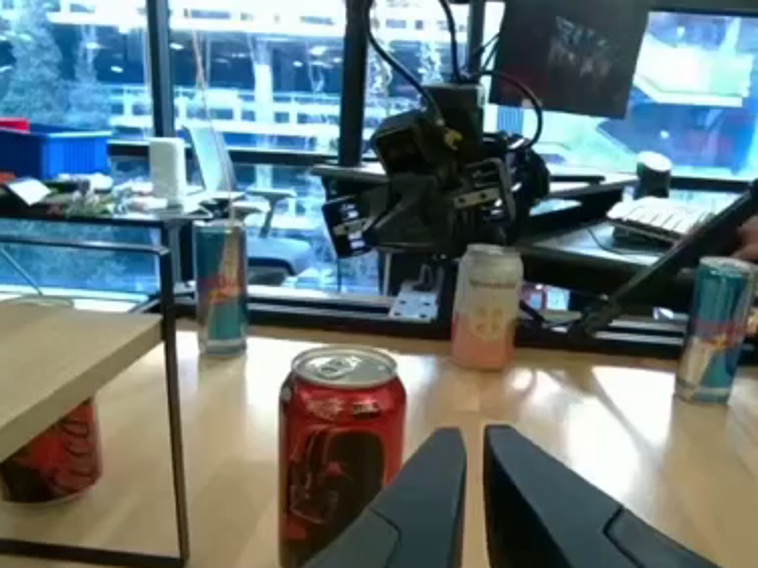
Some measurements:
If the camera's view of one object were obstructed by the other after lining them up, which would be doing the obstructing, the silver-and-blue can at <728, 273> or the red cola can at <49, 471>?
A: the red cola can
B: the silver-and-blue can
A: the red cola can
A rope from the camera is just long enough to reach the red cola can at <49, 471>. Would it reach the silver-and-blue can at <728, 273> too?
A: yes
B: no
B: no
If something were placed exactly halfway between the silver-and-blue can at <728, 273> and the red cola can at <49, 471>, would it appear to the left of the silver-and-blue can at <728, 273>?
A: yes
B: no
A: yes
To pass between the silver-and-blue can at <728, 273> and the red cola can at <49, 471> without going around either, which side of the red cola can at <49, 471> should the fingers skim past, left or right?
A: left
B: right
B: right
